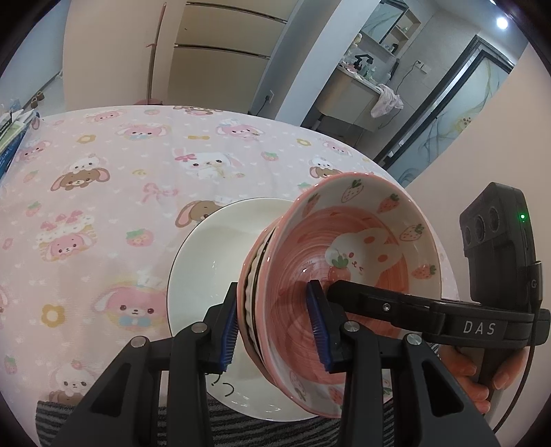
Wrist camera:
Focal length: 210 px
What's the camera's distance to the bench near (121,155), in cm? That's 22.6cm.
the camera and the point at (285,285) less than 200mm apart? Yes.
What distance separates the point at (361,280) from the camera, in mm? 148mm.
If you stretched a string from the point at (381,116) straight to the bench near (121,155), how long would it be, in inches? Just about 80.2in.
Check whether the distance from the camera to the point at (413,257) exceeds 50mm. Yes.
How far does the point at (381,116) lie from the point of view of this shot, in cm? Depth: 155.9cm.
